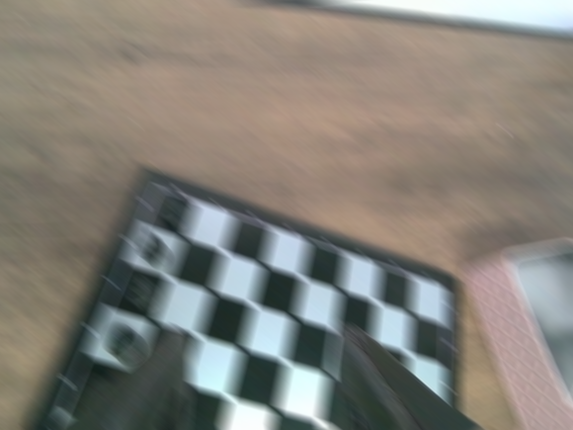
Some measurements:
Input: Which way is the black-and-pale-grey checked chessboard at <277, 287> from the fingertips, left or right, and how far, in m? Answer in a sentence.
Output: The lateral shift required before the jaws line up with the black-and-pale-grey checked chessboard at <277, 287> is 0.011 m right.
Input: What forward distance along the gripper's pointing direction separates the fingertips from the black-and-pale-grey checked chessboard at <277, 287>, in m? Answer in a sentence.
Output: Looking down the gripper's axis, the fingertips are behind the black-and-pale-grey checked chessboard at <277, 287> by 0.169 m.
